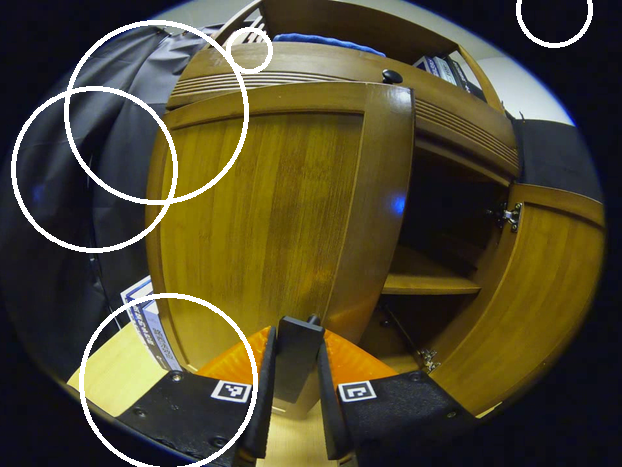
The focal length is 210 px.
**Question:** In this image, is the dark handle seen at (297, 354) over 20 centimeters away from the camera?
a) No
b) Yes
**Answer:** a)

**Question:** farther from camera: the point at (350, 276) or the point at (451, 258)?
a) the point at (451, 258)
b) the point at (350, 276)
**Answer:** a)

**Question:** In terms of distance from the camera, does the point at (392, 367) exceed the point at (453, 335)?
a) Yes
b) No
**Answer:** a)

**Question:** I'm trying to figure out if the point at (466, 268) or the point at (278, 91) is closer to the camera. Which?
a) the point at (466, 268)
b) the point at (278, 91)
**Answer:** b)

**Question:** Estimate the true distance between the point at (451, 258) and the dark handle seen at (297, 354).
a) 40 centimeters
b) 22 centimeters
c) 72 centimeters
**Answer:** a)

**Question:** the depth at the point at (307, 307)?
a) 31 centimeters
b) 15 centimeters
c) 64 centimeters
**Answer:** b)

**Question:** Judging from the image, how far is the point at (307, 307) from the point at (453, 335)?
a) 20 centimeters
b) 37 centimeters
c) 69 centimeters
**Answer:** b)

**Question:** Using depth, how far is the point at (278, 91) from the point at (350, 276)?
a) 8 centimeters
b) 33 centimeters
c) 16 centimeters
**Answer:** c)

